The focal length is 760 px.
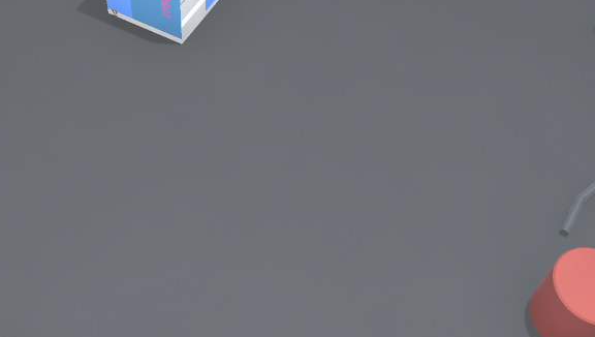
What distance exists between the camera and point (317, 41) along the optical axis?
1.823ft

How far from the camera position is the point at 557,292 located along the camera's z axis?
0.41m

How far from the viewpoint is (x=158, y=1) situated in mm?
518

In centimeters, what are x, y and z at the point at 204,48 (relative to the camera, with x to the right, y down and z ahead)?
(-6.6, -8.6, 54.2)

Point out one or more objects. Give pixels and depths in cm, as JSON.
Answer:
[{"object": "cylinder", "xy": [583, 301], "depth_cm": 40.4}]

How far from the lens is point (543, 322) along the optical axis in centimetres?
42.6

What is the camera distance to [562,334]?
41.8cm

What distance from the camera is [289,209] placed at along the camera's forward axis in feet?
1.54

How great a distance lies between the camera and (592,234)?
479mm

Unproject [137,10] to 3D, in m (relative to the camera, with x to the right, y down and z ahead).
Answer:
(-0.112, -0.110, 0.535)

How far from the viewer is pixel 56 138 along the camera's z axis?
486mm
